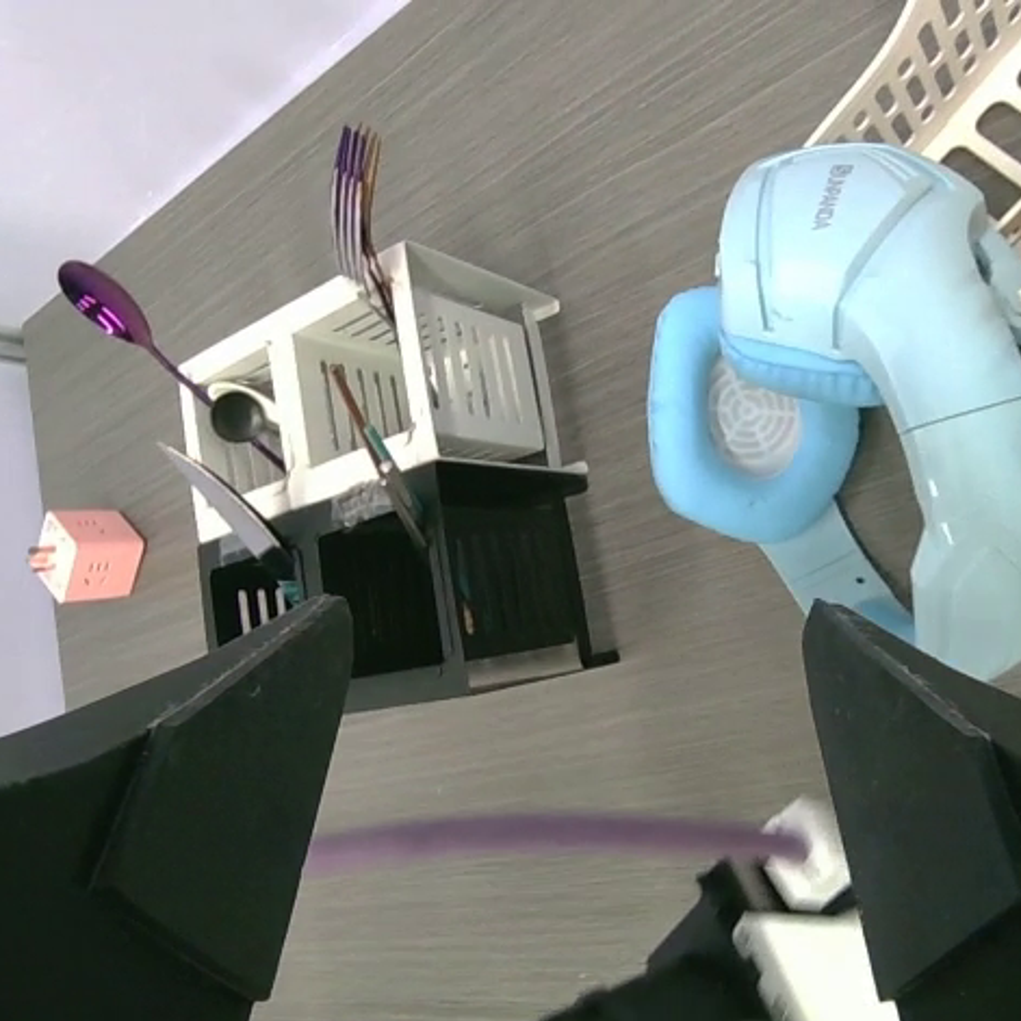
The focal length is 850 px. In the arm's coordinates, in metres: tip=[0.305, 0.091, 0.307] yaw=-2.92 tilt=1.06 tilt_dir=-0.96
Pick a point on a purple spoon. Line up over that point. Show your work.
Purple spoon: pixel (87, 287)
Going straight down, the gripper lands at: (939, 594)
Gap right in the picture ≈ -0.387 m
Gap up in the picture ≈ 0.161 m
Picture right, in the arm's axes = (cos(yaw), sin(yaw)) = (cos(-2.92), sin(-2.92)) = (-0.976, -0.220)
Picture up, in the arm's axes = (-sin(yaw), cos(yaw)) = (0.220, -0.976)
Move = gap right * picture right + gap up * picture up = -0.387 * (-0.976, -0.220) + 0.161 * (0.220, -0.976) = (0.413, -0.072) m
New position = tip + move = (0.305, 0.091) + (0.413, -0.072) = (0.718, 0.019) m
Length of the move = sqrt(0.413^2 + (-0.072)^2) = 0.419 m
Lined up before the move (within 0.02 m)? 0.419 >= 0.02, so no
